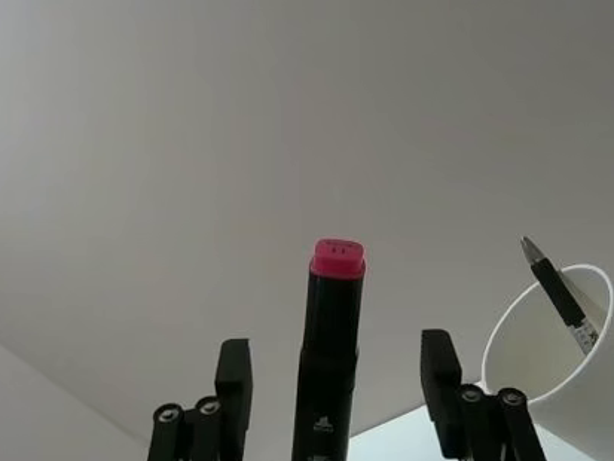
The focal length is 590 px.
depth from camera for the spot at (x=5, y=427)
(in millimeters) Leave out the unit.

787

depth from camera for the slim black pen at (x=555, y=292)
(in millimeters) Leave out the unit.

328

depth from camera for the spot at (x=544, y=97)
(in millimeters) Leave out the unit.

355

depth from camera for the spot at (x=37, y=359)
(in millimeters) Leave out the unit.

903

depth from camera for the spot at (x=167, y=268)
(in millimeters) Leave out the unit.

620

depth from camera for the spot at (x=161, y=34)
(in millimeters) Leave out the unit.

433

